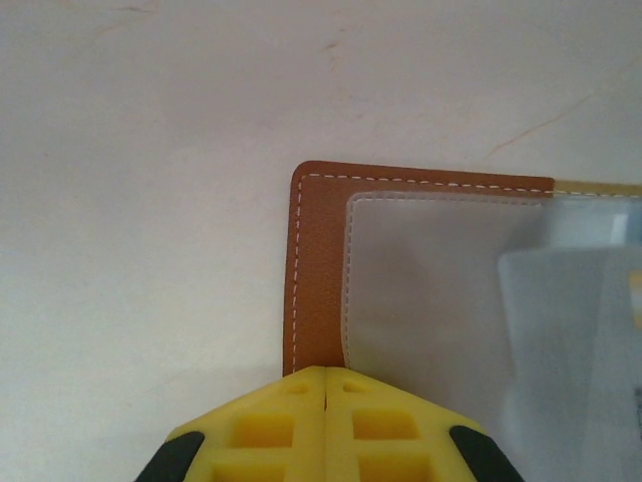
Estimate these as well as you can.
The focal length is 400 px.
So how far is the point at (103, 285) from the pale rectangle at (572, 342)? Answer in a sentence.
The point at (103, 285) and the pale rectangle at (572, 342) are 11.4 cm apart.
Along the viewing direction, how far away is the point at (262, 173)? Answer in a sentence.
Seen from the camera, the point at (262, 173) lies at a depth of 9.6 cm.
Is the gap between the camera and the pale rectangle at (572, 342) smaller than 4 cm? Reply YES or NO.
NO
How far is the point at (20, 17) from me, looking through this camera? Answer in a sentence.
The point at (20, 17) has a depth from the camera of 10.2 cm.
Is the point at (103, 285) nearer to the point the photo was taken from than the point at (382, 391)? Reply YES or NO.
NO
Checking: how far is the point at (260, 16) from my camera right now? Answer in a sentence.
Relative to the camera, the point at (260, 16) sits at a depth of 9.4 cm.
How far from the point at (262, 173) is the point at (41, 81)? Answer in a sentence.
The real-world distance between the point at (41, 81) and the point at (262, 173) is approximately 6.4 cm.
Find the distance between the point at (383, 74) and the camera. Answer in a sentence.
Seen from the camera, the point at (383, 74) lies at a depth of 9.1 cm.
